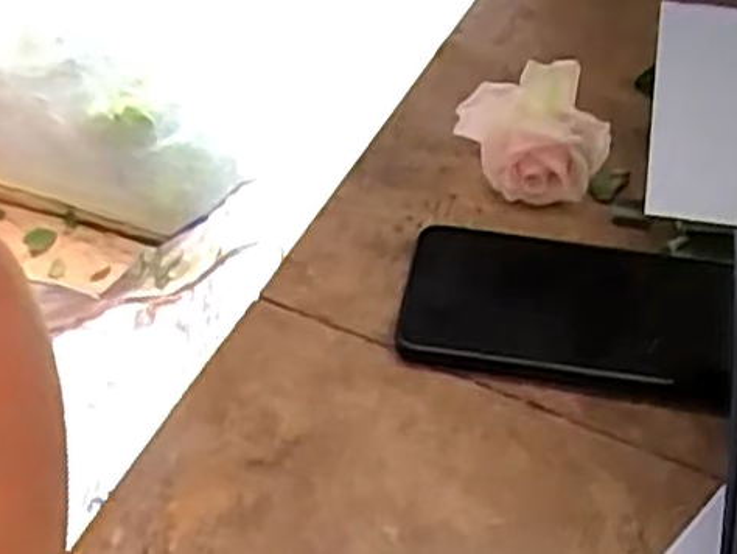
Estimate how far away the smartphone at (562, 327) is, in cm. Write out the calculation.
Edges: (403, 291), (729, 340)
Physical span parallel to the image plane ≈ 14.6 cm
Apparent span = sqrt((729 - 403)^2 + (340 - 291)^2) = 330 px
Focal length ≈ 1020 px
Depth = focal length * physical span / apparent span = 1020 * 14.6 / 330 = 45.1 cm
